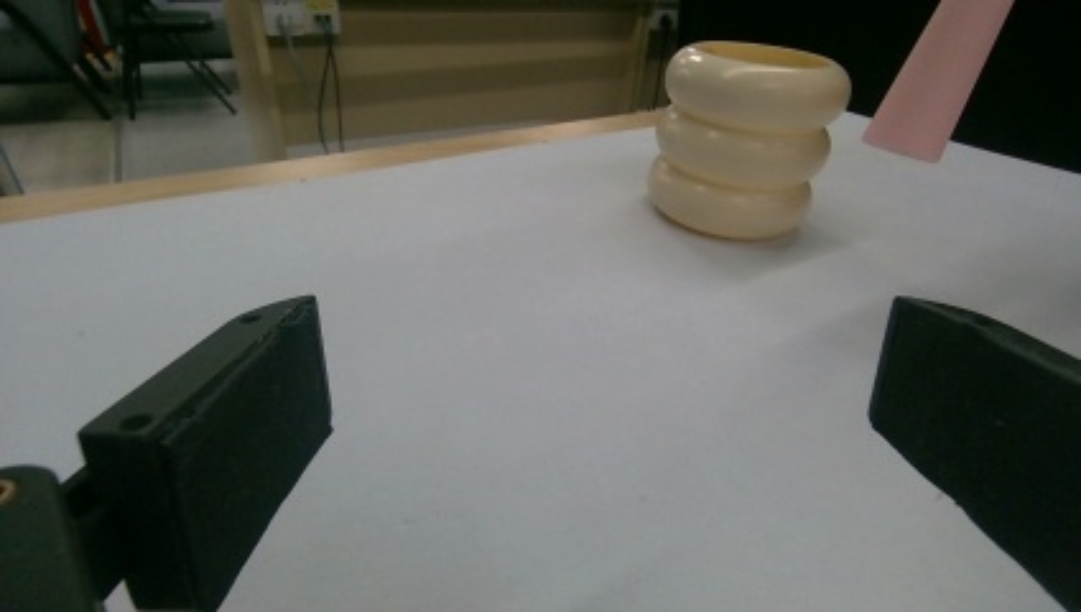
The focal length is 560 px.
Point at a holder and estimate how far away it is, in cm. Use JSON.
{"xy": [745, 141], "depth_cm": 30.5}
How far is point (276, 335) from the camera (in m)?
0.076
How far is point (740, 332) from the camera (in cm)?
25.9
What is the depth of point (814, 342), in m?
0.257
